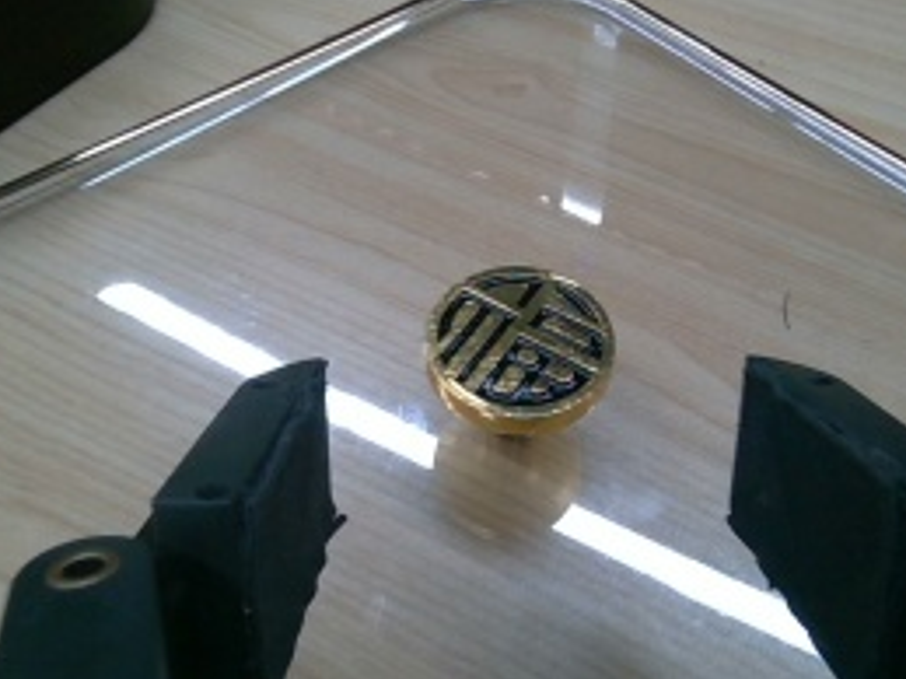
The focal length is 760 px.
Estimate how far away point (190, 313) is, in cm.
17.0
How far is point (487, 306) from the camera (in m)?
0.14
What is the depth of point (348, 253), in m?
0.18
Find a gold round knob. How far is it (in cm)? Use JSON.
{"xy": [515, 323], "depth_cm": 13.3}
